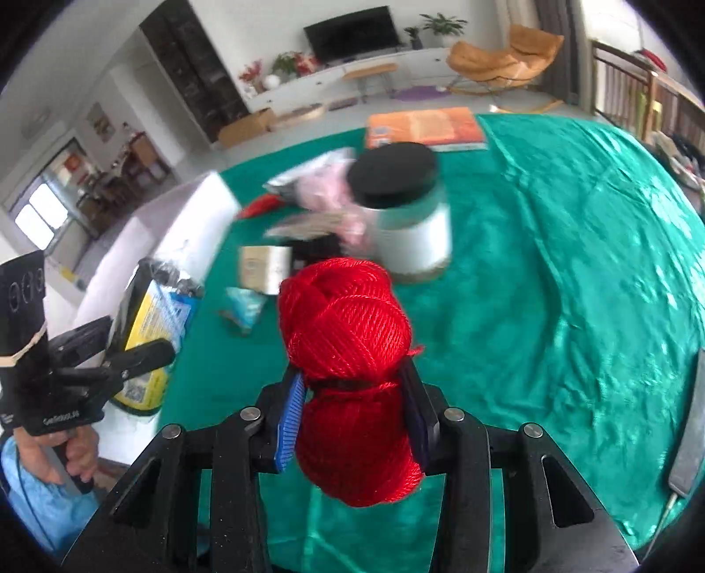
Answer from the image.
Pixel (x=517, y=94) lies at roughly 59.1in from the camera.
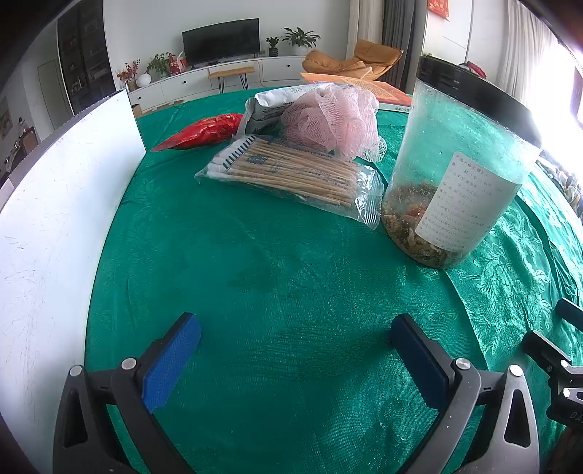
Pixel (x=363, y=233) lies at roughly 5.7in from the camera.
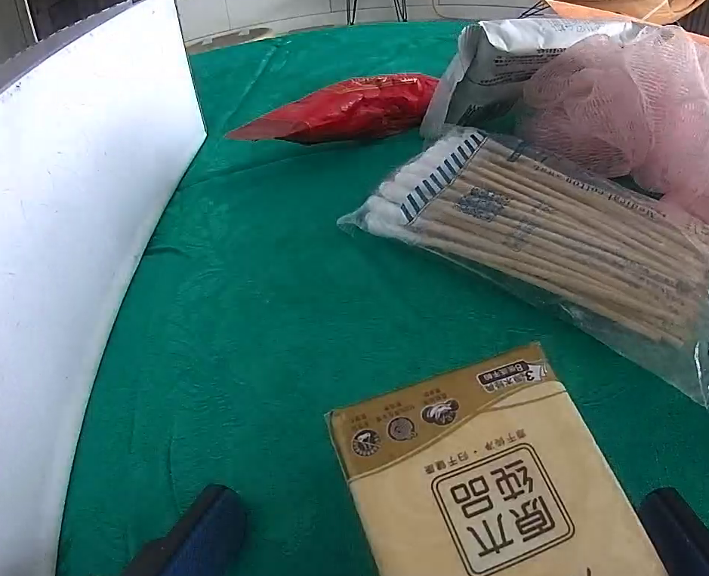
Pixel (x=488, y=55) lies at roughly 6.2in from the camera.
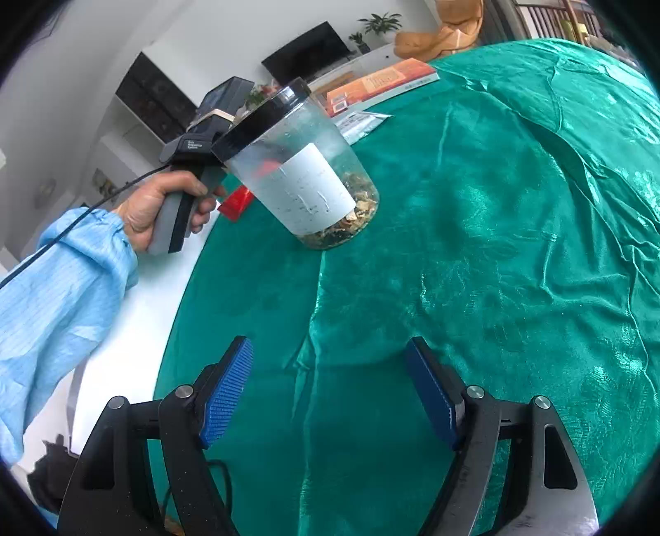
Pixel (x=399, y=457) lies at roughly 3.6in from the camera.
